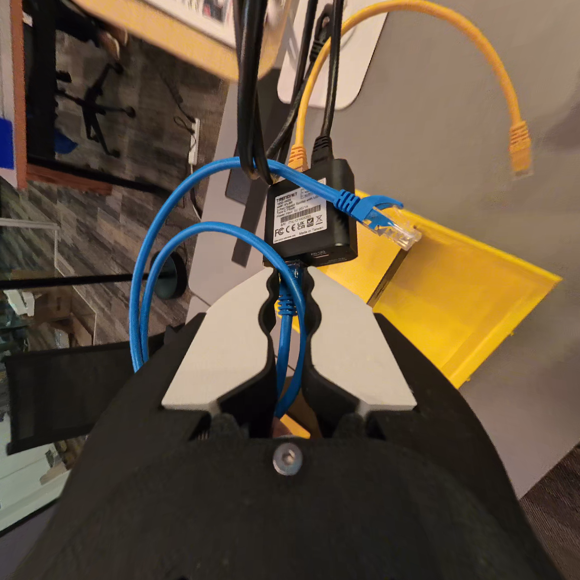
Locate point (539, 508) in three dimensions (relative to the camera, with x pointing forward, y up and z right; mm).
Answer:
(910, -816, 935)

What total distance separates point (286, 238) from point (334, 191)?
34 millimetres

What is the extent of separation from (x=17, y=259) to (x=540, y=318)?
649.9 cm

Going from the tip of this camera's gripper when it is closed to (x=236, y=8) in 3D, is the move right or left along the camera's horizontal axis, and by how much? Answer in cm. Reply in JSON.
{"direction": "left", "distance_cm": 1.9}

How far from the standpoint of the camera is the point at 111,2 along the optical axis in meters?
0.247

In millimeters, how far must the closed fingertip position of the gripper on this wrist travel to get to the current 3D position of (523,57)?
404

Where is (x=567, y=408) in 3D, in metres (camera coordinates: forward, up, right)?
(0.298, -0.145, 0.339)

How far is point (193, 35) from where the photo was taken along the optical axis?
267 mm

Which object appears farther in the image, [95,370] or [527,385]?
[95,370]

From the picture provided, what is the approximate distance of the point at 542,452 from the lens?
0.315 m

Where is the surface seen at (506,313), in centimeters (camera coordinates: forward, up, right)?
(28.6, -2.8, 25.4)

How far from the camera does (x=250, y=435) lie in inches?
3.56

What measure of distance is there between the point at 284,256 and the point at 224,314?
52 mm

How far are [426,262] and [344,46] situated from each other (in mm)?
366

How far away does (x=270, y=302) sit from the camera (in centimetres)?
10.0

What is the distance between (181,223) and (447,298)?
1.786 meters

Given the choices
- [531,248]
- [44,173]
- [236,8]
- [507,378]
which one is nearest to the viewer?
[236,8]

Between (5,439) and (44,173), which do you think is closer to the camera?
(44,173)

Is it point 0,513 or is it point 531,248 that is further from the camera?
point 0,513

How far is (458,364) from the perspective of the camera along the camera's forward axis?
321 mm

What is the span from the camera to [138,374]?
2.76 inches

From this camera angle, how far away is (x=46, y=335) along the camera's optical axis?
3691mm

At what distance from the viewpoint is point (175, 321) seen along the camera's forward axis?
192.8cm

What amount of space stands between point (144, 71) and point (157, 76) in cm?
19.1

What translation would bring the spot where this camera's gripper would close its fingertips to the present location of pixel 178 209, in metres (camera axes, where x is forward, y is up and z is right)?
(1.602, 0.565, -0.796)

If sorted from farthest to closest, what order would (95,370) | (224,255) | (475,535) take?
(95,370)
(224,255)
(475,535)

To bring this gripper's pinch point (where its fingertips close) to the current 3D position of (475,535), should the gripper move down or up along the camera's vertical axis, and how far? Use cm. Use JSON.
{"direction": "down", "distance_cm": 5.0}
